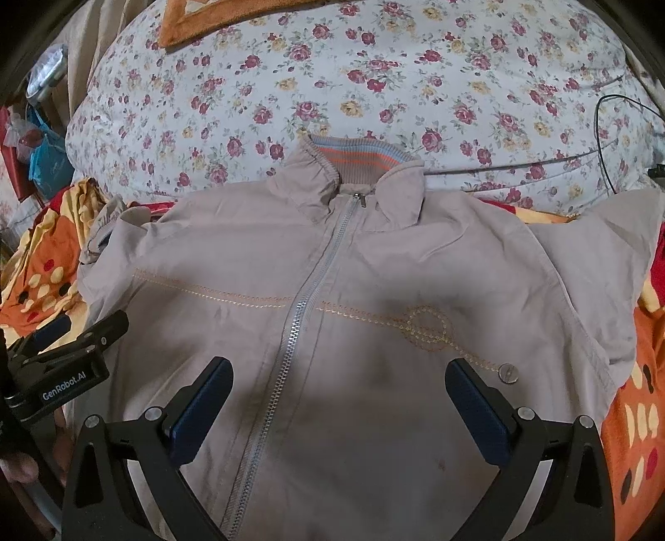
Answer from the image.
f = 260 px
**Locate the jacket with one point.**
x=374, y=258

**Which of these two is further from the camera: the surface at x=533, y=247, the big floral quilt seen at x=374, y=83?**
The big floral quilt seen at x=374, y=83

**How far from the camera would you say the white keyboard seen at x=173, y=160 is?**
Not visible

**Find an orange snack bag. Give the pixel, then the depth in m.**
Not in frame

